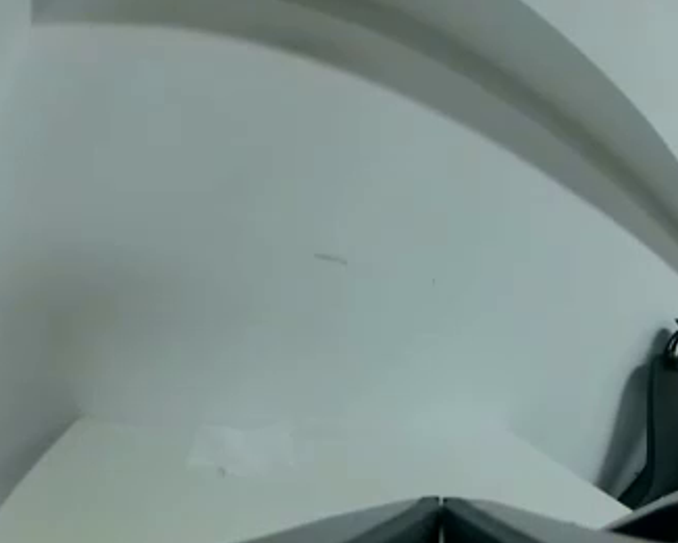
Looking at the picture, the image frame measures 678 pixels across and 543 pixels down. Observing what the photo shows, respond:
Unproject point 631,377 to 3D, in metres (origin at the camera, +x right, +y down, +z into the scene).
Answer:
(0.872, 0.291, 0.637)

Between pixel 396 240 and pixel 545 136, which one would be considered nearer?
pixel 396 240

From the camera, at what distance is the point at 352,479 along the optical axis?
35.3cm

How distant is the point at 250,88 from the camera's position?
0.450 m

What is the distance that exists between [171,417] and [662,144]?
1036 mm

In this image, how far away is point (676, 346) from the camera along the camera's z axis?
0.610 metres

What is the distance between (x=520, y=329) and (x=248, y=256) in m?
0.501

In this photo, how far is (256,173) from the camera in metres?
0.454

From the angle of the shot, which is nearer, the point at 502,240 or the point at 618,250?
the point at 502,240

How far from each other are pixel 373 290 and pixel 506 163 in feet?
1.132

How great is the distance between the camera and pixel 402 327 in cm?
49.3

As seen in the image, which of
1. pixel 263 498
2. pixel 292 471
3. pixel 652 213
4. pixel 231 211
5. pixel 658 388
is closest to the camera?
pixel 263 498

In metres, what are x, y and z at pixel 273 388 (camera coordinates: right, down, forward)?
(-0.103, 0.166, 0.457)

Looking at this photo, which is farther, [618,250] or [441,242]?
[618,250]

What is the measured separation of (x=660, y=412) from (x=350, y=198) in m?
1.012

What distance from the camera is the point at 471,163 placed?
1.685ft

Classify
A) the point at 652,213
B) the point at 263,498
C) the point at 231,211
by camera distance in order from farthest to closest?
the point at 652,213, the point at 231,211, the point at 263,498

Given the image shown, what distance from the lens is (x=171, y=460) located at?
348 mm

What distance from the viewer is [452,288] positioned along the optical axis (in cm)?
50.9

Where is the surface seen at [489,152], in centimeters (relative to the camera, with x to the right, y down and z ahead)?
(25.3, -22.5, 52.0)

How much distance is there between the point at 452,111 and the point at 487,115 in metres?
0.075

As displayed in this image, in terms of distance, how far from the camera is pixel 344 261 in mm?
476

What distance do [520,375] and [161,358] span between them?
637 mm
